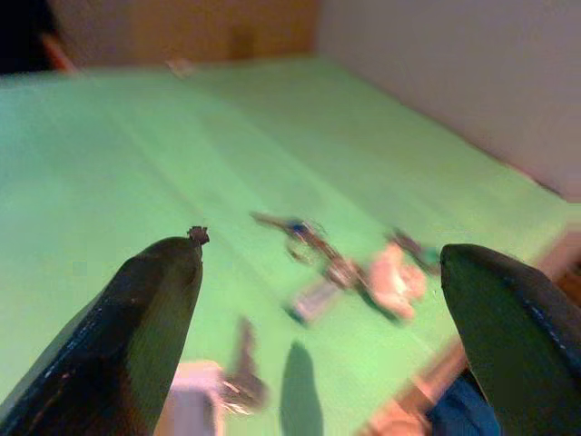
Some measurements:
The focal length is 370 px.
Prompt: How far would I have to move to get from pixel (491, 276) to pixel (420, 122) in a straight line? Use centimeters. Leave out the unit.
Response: 48.0

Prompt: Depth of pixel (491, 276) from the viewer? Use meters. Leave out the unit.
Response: 0.076

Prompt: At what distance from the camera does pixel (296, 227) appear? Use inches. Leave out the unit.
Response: 11.7

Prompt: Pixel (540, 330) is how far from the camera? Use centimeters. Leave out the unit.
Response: 6.2

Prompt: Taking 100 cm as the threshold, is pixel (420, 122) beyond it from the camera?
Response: No

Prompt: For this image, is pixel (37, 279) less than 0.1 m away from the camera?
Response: No

